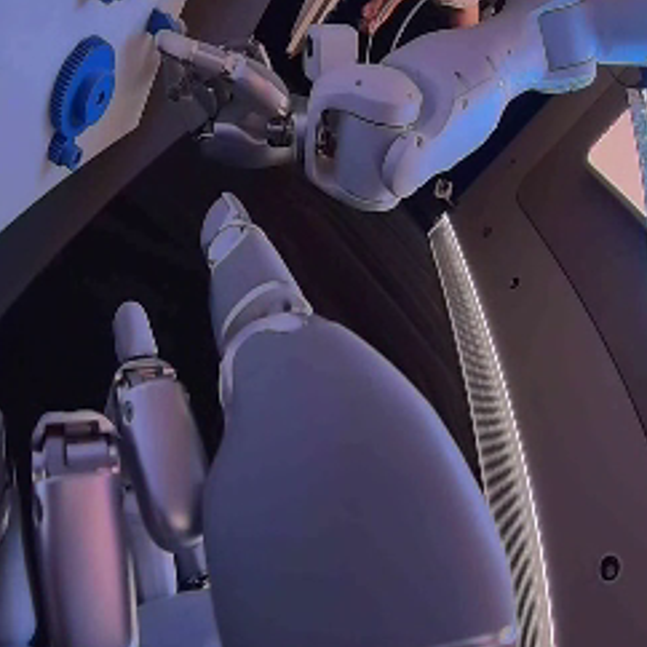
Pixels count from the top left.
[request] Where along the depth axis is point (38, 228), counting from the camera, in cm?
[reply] 25.8
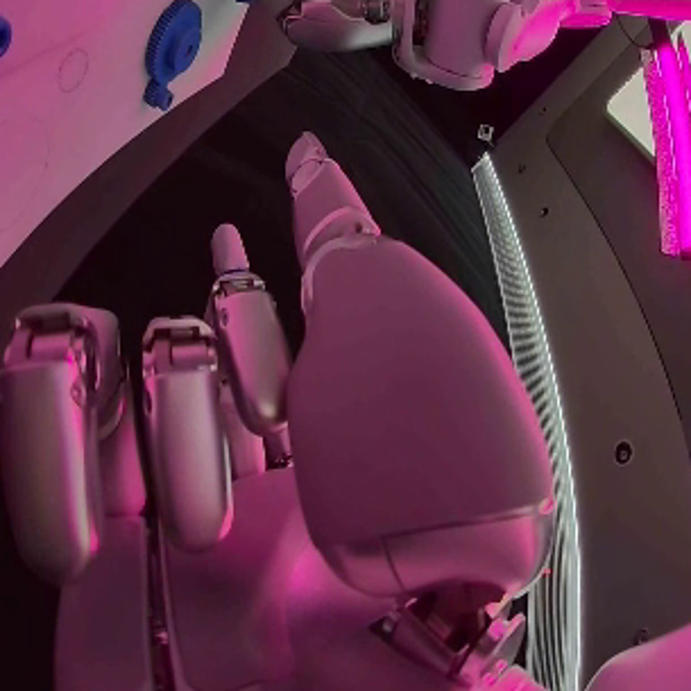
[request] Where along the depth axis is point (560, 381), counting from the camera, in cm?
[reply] 141.9
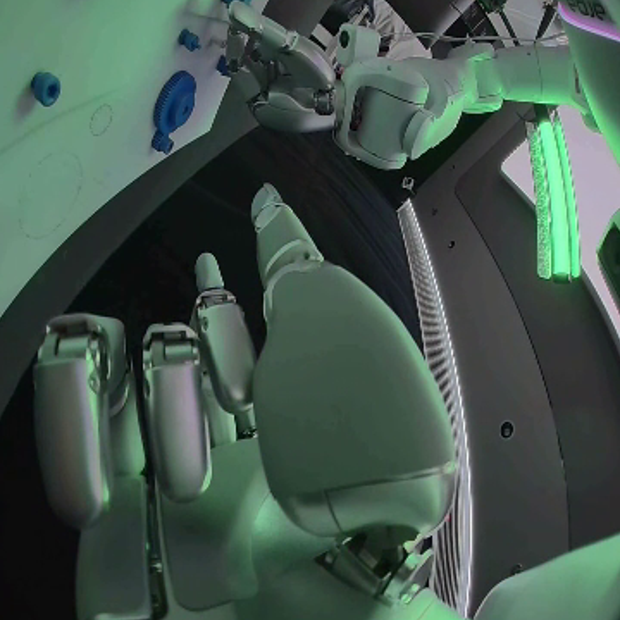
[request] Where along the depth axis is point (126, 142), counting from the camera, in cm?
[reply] 15.6
